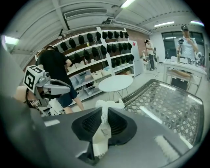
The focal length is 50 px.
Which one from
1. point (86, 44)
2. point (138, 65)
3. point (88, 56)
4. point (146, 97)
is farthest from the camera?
point (138, 65)

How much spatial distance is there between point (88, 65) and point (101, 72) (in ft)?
1.30

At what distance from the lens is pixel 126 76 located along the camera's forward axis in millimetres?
750

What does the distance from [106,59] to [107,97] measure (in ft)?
3.60

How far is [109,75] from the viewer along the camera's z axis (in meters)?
1.55

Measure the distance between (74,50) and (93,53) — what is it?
0.96 m

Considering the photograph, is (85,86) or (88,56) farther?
(85,86)

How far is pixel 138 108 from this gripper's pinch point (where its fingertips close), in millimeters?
295

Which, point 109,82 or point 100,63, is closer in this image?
point 109,82

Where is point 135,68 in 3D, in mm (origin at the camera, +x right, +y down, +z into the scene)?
(1172, -614, 1792)

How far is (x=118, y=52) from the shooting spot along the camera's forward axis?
184.9cm

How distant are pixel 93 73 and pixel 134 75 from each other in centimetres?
157.9

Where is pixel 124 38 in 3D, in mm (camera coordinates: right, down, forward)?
(718, -1705, 1438)

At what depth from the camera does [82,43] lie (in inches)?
37.79

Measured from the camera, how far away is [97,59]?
1.76 metres

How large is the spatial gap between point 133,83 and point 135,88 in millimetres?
321

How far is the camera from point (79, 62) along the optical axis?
3.583ft

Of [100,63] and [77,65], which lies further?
[100,63]

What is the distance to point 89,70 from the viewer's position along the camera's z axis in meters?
1.19

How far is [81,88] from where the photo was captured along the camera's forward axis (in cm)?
136.2

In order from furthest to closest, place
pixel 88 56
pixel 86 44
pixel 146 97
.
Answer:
pixel 86 44, pixel 88 56, pixel 146 97

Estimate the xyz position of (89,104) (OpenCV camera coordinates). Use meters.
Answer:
(-0.490, 0.619, 1.360)

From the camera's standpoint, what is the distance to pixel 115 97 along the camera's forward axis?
4.327 ft

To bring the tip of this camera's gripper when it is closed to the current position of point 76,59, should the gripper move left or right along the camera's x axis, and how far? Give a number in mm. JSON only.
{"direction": "left", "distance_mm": 687}

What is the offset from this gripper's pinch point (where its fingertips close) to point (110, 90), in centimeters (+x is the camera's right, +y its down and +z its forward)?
(6.1, 1.9, 41.1)

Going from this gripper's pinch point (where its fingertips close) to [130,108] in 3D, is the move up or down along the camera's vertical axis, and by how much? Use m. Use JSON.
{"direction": "down", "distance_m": 0.118}

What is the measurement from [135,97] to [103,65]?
5.873 ft
